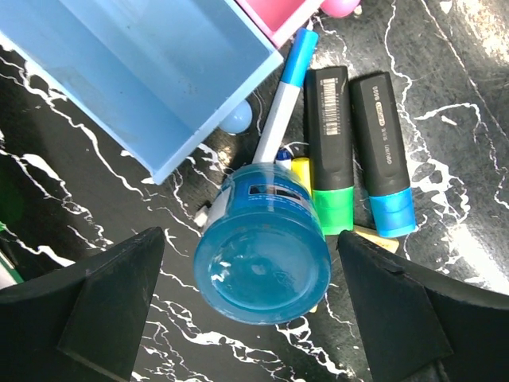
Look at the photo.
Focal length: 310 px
**is the blue cap at (393, 210) over 5 cm wide
True or false?**
false

**Could you tell me how far apart the green cap at (335, 203) and the blue cap at (393, 210) really are? Answer in a sentence.**
Between the green cap at (335, 203) and the blue cap at (393, 210), the distance is 3.8 cm.

